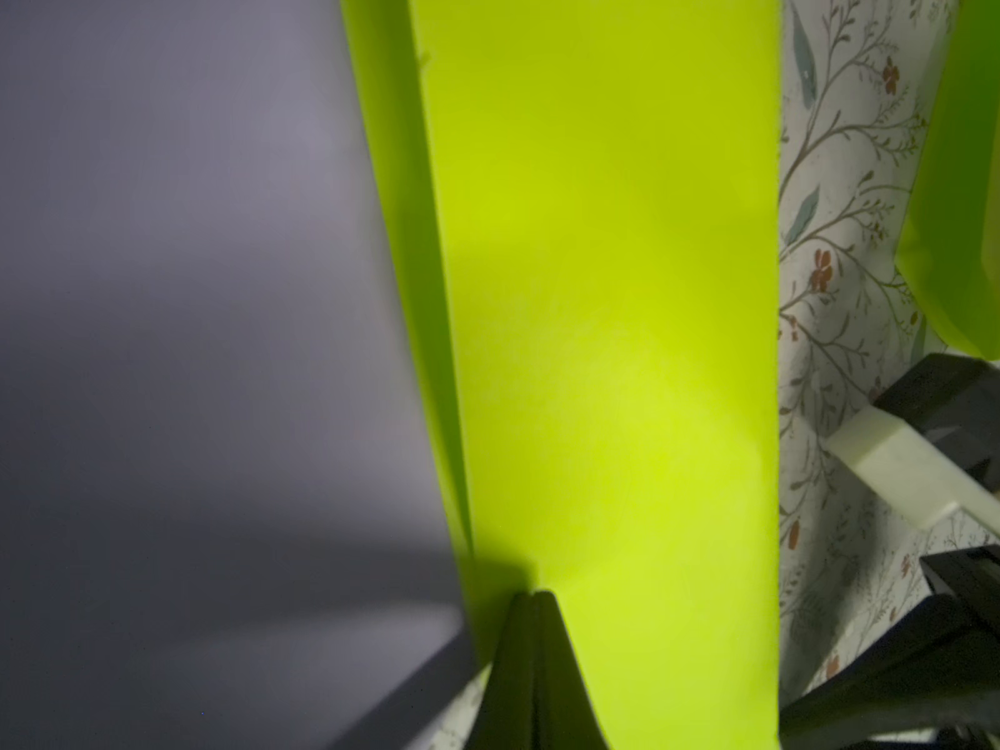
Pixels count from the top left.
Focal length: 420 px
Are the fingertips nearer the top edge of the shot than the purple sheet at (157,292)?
no
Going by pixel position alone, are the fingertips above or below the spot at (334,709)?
above
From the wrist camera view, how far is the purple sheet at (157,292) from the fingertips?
around 8.8 centimetres
